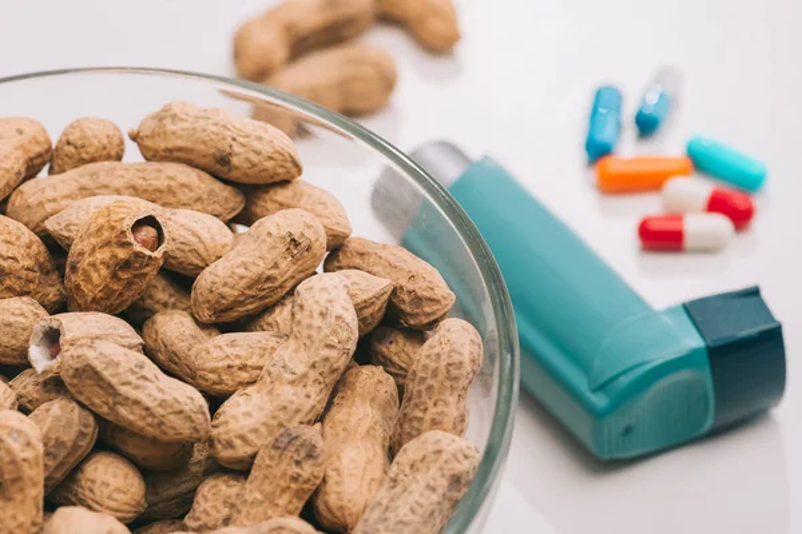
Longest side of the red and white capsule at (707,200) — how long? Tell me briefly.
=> I make the red and white capsule at (707,200) about 0.8 in.
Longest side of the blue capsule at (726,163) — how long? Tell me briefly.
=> I make the blue capsule at (726,163) about 0.8 in.
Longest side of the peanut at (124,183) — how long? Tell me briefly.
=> I make the peanut at (124,183) about 1.5 in.
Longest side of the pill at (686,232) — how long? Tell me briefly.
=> I make the pill at (686,232) about 0.8 in.
